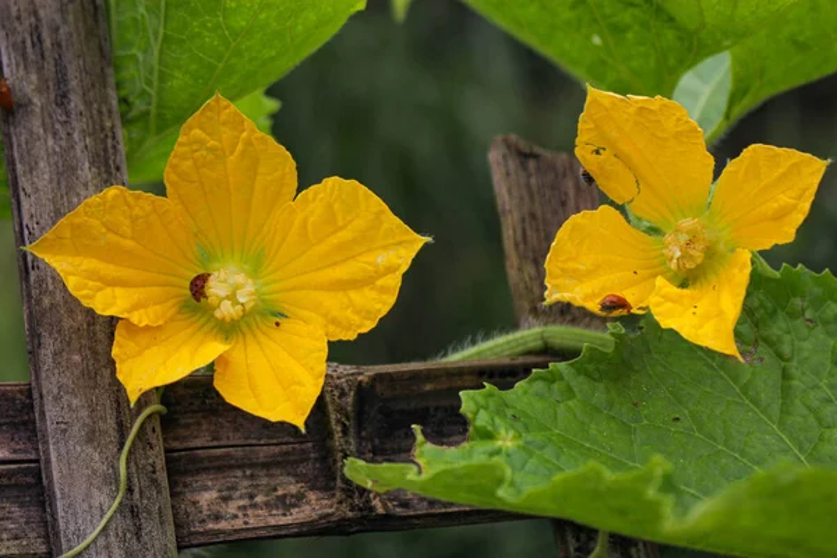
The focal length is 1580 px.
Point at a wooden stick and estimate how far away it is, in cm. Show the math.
Pixel: (536, 222)
Edges: (528, 142), (546, 324)
Span in pixels = sqrt((546 - 528)**2 + (324 - 142)**2) = 183 px
True span ~ 4.6 cm
Distance from the camera = focal length * true span / span in pixels = 1580 * 4.6 / 183 = 39.7 cm
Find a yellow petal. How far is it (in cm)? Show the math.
Pixel: (124, 255)
Edges: (46, 233), (193, 276)
Span in pixels = sqrt((193 - 46)**2 + (276 - 233)**2) = 153 px
True span ~ 3.2 cm
Distance from the camera = focal length * true span / span in pixels = 1580 * 3.2 / 153 = 33.0 cm
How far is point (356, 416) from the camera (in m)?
0.34
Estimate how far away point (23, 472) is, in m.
0.32
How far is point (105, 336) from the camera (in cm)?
33.2
